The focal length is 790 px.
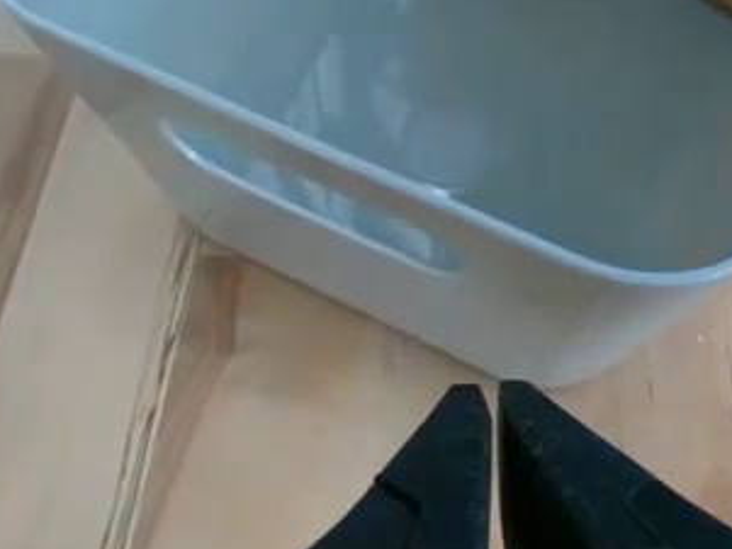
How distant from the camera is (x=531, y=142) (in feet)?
0.660

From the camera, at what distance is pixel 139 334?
0.190 metres

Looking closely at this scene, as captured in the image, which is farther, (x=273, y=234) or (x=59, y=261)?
(x=59, y=261)

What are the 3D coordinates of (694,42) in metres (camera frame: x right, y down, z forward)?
(0.090, -0.064, 0.210)

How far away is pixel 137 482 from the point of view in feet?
0.576

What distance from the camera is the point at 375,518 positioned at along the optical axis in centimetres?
6.7

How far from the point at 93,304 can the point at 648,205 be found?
0.137 m

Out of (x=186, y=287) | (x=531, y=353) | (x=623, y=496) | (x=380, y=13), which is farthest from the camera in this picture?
(x=380, y=13)

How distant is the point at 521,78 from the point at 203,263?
96 millimetres

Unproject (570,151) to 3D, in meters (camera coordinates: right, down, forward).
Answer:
(0.053, -0.031, 0.199)

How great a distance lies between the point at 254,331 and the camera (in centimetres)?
18.8

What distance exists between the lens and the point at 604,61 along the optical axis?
20.9 cm

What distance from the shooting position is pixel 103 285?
0.642ft

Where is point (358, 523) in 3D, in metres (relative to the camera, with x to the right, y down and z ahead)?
(0.000, 0.021, 0.066)

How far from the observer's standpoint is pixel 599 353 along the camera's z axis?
0.145 m

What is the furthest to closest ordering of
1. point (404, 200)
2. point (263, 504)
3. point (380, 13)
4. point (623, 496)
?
1. point (380, 13)
2. point (263, 504)
3. point (404, 200)
4. point (623, 496)

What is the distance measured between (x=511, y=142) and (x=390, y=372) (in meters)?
0.068

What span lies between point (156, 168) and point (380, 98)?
0.226 feet

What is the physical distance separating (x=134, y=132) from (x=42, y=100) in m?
0.087

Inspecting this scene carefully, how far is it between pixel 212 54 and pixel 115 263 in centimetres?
5.8

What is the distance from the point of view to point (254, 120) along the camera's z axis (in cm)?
11.7

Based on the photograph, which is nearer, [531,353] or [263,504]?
[531,353]

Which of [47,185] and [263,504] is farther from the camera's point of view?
[47,185]
